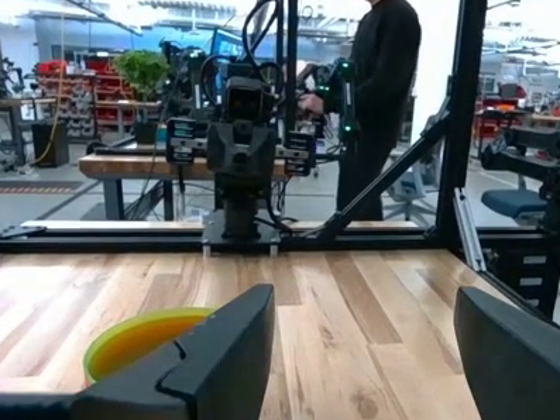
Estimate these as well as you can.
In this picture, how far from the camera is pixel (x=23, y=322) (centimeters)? approx. 53.6 centimeters
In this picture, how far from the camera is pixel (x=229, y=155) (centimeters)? approx. 62.7 centimeters
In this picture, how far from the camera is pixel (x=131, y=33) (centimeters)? approx. 488.0 centimeters
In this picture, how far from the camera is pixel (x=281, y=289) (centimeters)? approx. 62.2 centimeters
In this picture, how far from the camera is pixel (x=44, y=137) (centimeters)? approx. 507.7 centimeters
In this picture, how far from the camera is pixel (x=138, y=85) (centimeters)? approx. 226.8 centimeters
